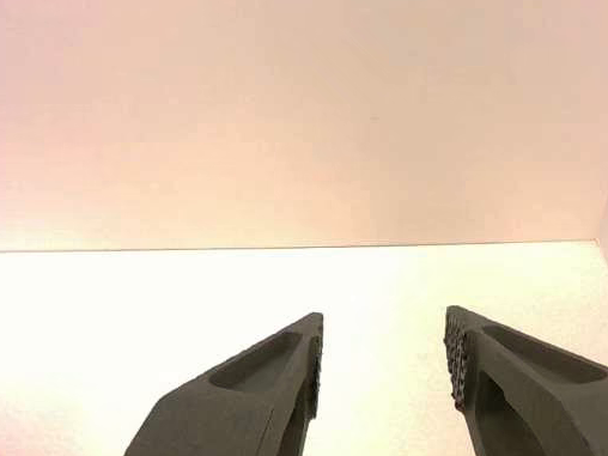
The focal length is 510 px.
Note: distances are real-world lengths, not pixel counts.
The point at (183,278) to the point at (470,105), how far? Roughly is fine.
14 inches.

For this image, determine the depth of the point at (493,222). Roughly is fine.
22 inches.

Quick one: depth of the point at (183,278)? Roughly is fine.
23 inches.

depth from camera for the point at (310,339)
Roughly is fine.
5 inches.

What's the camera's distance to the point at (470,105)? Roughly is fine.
18 inches.

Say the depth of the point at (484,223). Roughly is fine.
22 inches.

